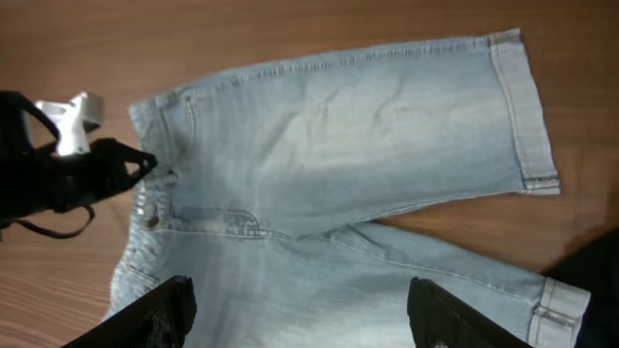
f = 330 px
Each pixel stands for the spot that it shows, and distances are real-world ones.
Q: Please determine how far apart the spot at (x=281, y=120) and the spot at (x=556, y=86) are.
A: 33.1 centimeters
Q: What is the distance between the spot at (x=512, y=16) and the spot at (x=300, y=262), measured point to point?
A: 40.2 centimeters
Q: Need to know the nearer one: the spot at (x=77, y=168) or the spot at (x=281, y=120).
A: the spot at (x=77, y=168)
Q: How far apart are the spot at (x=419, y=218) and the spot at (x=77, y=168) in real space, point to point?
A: 38.8 centimeters
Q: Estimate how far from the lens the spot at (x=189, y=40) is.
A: 52.2 centimeters
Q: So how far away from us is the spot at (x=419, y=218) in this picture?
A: 38.9 centimeters
